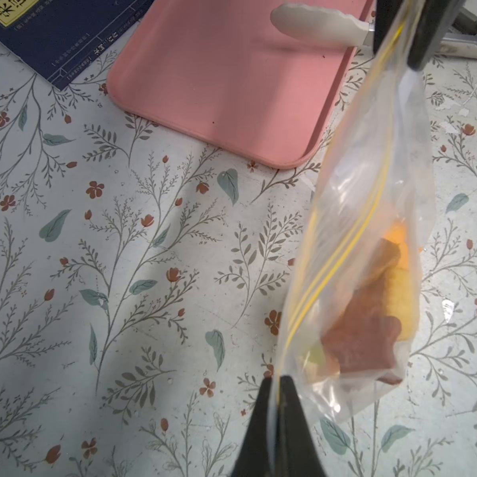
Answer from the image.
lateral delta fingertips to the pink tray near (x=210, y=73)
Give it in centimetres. Left 6.7 centimeters.
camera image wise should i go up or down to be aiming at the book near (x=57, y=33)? Up.
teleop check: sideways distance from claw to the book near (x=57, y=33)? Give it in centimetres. Left 23.2 centimeters.
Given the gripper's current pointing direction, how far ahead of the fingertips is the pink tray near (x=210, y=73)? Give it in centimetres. 25.4 centimeters.
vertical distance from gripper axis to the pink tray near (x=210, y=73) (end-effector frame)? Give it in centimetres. Up 10.6 centimeters.
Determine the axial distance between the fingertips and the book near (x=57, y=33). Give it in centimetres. 28.2 centimeters.
